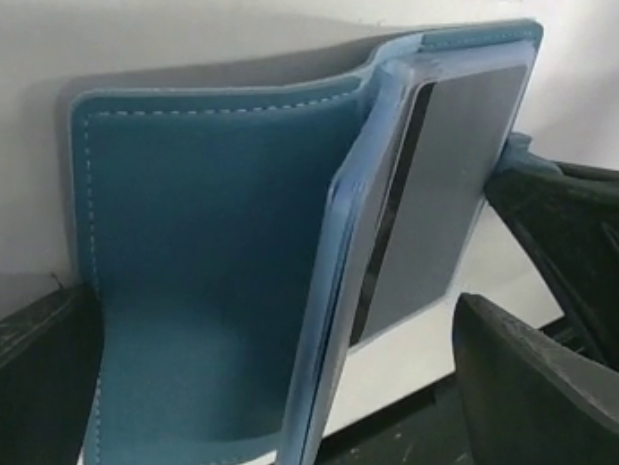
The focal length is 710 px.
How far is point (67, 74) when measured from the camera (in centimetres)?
12.1

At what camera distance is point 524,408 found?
0.10m

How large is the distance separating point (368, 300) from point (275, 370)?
0.121ft

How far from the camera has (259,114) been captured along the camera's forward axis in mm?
139

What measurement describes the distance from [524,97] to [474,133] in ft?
0.14

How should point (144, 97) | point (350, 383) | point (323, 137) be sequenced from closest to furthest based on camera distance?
point (144, 97) < point (323, 137) < point (350, 383)

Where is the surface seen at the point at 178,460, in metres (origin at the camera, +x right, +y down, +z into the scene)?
(-0.035, 0.061, 0.189)

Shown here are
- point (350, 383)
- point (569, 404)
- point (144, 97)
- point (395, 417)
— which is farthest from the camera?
point (395, 417)

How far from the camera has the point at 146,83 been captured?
0.13m

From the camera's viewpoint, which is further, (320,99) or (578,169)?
(578,169)

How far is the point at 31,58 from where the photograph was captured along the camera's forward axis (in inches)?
4.54

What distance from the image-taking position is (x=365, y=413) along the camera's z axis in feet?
0.93

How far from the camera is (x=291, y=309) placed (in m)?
0.18

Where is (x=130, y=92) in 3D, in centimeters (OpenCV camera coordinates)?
(-3.3, -2.6, 12.8)

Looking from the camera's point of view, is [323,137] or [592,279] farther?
[592,279]

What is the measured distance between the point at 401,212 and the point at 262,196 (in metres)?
0.05

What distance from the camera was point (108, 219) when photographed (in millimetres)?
137

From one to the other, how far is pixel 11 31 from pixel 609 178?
181mm

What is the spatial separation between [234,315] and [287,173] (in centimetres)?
3.9

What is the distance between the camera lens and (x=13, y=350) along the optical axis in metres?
0.10

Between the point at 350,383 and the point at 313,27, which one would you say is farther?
the point at 350,383

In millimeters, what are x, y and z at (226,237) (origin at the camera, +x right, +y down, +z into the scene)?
(-18, 1, 153)

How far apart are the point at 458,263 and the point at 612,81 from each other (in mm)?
95
